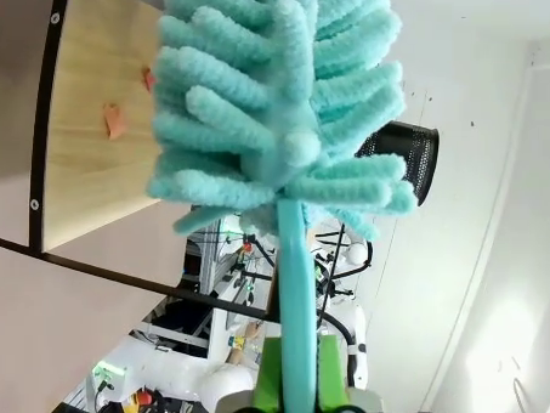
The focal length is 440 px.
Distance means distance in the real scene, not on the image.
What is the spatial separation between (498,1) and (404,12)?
2.834ft

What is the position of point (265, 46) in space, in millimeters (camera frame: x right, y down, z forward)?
(-2, -39, 103)

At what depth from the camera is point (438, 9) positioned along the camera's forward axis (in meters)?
3.097

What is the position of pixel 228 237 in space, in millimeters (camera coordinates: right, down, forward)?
(-226, 151, 2149)

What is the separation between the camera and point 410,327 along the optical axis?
12.619 feet

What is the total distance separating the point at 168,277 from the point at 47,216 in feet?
2.617

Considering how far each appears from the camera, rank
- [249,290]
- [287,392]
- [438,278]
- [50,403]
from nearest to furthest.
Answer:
[287,392] → [50,403] → [249,290] → [438,278]

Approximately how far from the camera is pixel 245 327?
9.873 feet

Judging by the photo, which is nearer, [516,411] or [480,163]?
[516,411]

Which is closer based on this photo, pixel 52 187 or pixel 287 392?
pixel 287 392

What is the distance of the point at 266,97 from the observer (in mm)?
103

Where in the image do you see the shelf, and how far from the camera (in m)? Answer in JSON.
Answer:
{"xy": [101, 106], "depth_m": 0.323}

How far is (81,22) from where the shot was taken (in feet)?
0.887

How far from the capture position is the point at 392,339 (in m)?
3.914

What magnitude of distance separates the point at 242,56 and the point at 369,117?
0.122ft

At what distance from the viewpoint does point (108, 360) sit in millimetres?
992

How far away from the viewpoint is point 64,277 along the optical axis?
0.590 m
